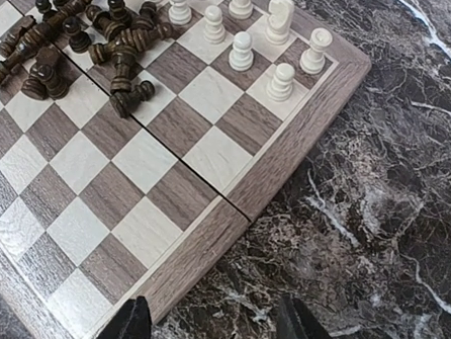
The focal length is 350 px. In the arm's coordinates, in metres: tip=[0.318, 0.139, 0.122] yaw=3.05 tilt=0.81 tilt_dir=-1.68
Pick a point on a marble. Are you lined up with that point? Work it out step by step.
Marble: at (404, 230)
Where the gripper would land, going straight down: (212, 290)
Offset right in the image ≈ 0.132 m
Offset up in the image ≈ 0.030 m
Image right, in the arm's axes = (cos(yaw), sin(yaw)) = (cos(3.05), sin(3.05)) = (-0.996, 0.091)
Image up, in the arm's axes = (-sin(yaw), cos(yaw)) = (-0.091, -0.996)
Move = offset right * image right + offset up * image up = 0.132 * (-0.996, 0.091) + 0.030 * (-0.091, -0.996) = (-0.134, -0.018) m
Target = tip + move = (0.318, 0.139) + (-0.134, -0.018) = (0.184, 0.121) m
Distance to move = sqrt((-0.134)^2 + (-0.018)^2) = 0.135 m
Lined up (within 0.02 m)? 0.135 >= 0.02, so no
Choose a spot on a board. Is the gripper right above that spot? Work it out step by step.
Board: at (87, 209)
Where the gripper would land, going straight down: (212, 290)
Offset right in the image ≈ -0.073 m
Offset up in the image ≈ 0.045 m
Image right, in the arm's axes = (cos(yaw), sin(yaw)) = (cos(3.05), sin(3.05)) = (-0.996, 0.091)
Image up, in the arm's axes = (-sin(yaw), cos(yaw)) = (-0.091, -0.996)
Move = offset right * image right + offset up * image up = -0.073 * (-0.996, 0.091) + 0.045 * (-0.091, -0.996) = (0.069, -0.051) m
Target = tip + move = (0.318, 0.139) + (0.069, -0.051) = (0.387, 0.088) m
Distance to move = sqrt(0.069^2 + (-0.051)^2) = 0.086 m
Lined up (within 0.02 m)? 0.086 >= 0.02, so no
